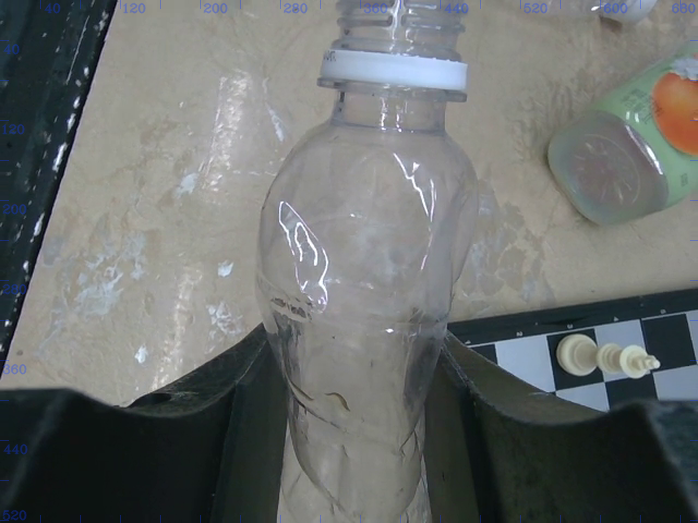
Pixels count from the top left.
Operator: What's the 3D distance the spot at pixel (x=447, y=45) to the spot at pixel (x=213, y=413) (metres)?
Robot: Somewhere around 0.076 m.
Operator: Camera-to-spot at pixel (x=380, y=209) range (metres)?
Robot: 0.084 m or so.
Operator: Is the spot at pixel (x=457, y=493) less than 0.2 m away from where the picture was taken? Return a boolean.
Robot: True
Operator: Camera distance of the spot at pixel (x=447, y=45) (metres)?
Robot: About 0.079 m from the camera.
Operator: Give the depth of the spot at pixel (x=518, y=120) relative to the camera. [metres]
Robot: Around 0.313 m.
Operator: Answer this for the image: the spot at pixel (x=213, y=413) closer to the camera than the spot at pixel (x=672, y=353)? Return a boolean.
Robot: True
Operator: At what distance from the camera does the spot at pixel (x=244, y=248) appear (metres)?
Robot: That's 0.270 m.
